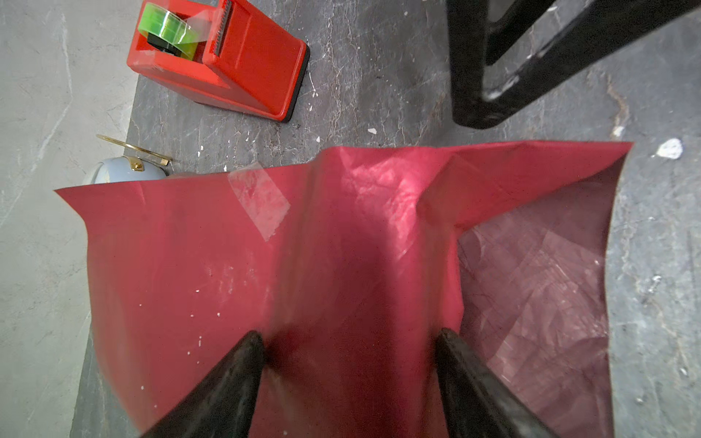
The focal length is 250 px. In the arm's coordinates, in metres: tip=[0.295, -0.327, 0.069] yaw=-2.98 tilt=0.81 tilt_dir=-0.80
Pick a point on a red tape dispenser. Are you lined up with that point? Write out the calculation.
Red tape dispenser: pixel (219, 57)
Where the gripper would land if lowered vertically: (348, 350)
Offset right in the image ≈ -0.085 m
Offset up in the image ≈ 0.148 m
Image right, in the arm's axes = (cos(yaw), sin(yaw)) = (cos(-2.98), sin(-2.98)) = (-0.987, -0.161)
Image up, in the arm's axes = (-sin(yaw), cos(yaw)) = (0.161, -0.987)
Move = offset right · image right + offset up · image up = -0.085 · (-0.987, -0.161) + 0.148 · (0.161, -0.987) = (0.108, -0.132) m
Goal = tip + move = (0.295, -0.327) + (0.108, -0.132) = (0.403, -0.459) m
Distance to move = √(0.108² + (-0.132)²) = 0.171 m
Lined up (within 0.02 m)? 0.171 ≥ 0.02, so no
